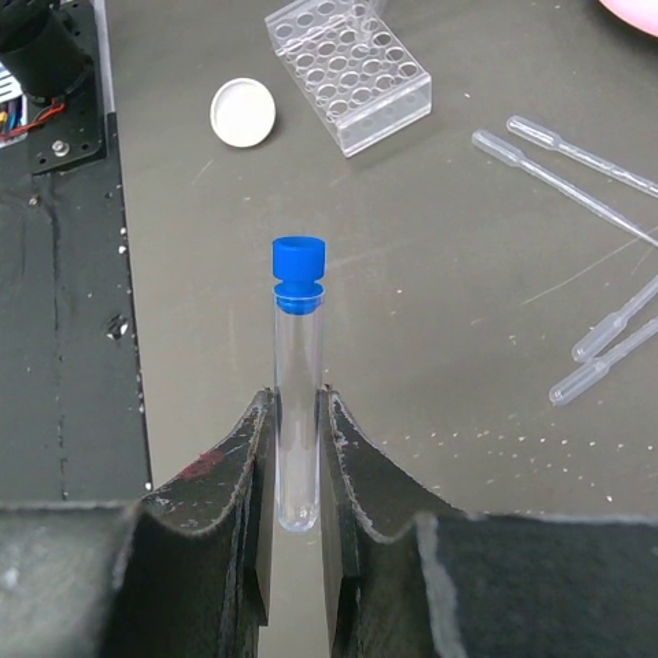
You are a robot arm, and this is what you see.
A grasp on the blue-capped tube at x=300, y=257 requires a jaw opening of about 1.2cm.
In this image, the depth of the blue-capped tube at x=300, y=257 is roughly 12.2cm.
